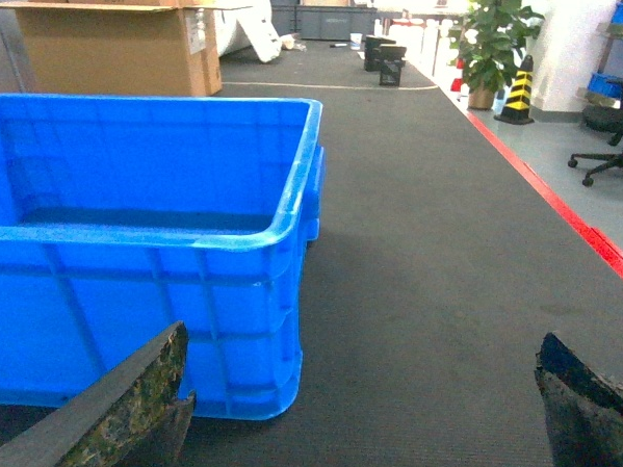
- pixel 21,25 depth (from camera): 1137 mm.
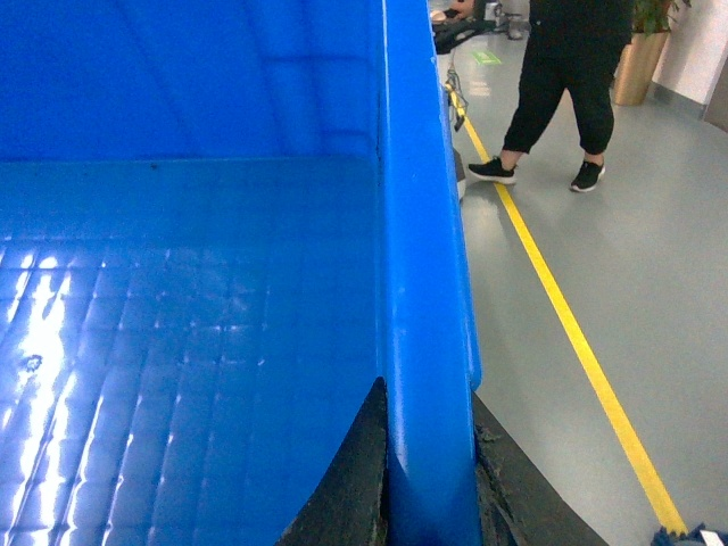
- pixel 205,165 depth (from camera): 320 mm.
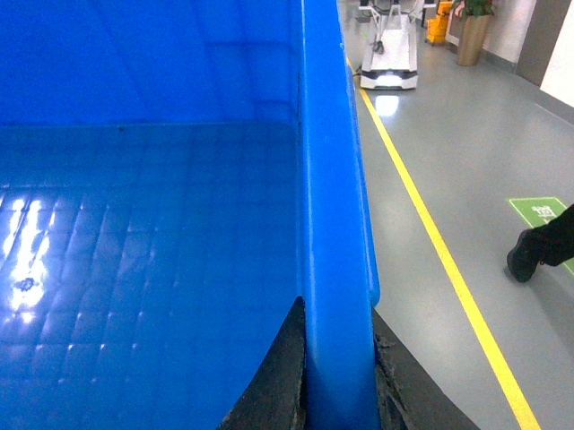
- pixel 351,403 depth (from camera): 73 mm.
